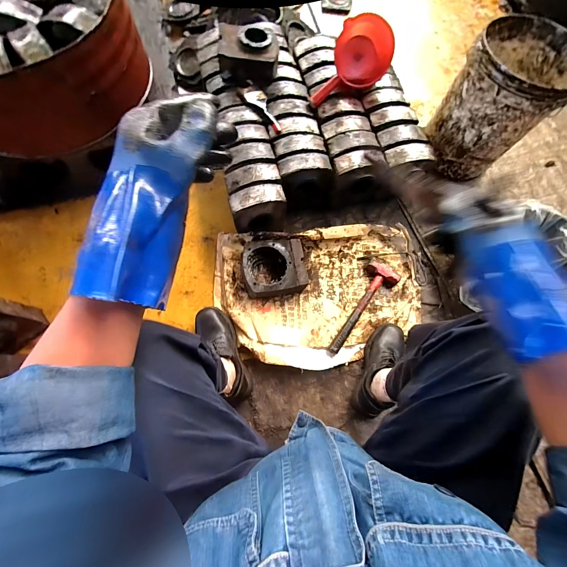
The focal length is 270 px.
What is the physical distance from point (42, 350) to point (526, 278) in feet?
1.437

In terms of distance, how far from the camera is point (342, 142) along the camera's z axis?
0.799m

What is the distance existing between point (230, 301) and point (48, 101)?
0.622 meters

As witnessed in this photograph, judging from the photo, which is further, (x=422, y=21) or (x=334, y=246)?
(x=422, y=21)

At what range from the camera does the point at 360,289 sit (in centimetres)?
84.5

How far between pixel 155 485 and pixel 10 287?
90.8 centimetres

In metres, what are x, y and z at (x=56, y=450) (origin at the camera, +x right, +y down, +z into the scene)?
(-0.167, 0.122, 0.201)

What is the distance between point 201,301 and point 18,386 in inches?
24.89

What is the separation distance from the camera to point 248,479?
28.4cm

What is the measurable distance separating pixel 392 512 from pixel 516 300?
0.737 feet

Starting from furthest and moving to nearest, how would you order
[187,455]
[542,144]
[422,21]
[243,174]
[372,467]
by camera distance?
[422,21] → [542,144] → [243,174] → [187,455] → [372,467]

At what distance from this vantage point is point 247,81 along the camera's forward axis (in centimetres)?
82.6

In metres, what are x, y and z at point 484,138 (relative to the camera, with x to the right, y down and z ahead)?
(0.590, -0.426, 0.798)

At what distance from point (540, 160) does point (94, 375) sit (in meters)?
1.410

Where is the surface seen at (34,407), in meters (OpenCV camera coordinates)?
(-0.176, 0.087, 0.193)

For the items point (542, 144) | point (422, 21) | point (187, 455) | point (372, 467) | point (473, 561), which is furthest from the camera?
point (422, 21)

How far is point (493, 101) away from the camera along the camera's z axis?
713 mm

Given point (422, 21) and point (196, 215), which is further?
point (422, 21)

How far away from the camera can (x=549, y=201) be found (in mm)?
936

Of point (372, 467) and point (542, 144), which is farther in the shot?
point (542, 144)

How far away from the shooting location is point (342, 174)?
2.599 ft

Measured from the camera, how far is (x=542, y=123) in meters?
1.015

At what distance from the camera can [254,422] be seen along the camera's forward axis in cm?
73.4
